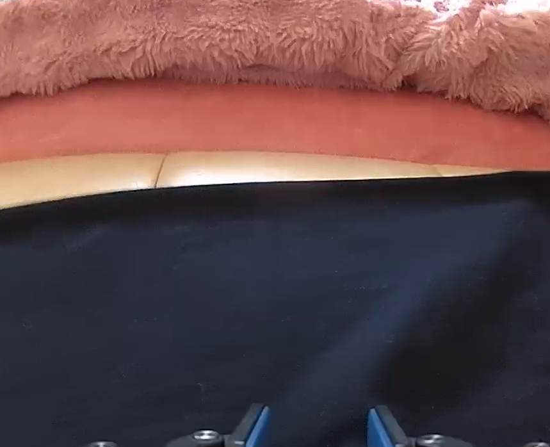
lens-to-surface at (x=66, y=10) distance: 354 millimeters
depth of the surface at (x=134, y=203): 259 millimeters
the surface at (x=444, y=29) depth value: 367 millimeters
camera-nearest of the surface at (x=371, y=195) and the surface at (x=26, y=274): the surface at (x=26, y=274)
the surface at (x=32, y=353) camera range: 190 millimeters
true distance the surface at (x=66, y=10) to the surface at (x=444, y=29): 319 millimeters
distance from the surface at (x=390, y=197) to the surface at (x=371, y=195): 11 millimeters
camera-to-surface at (x=390, y=197) distance: 275 millimeters
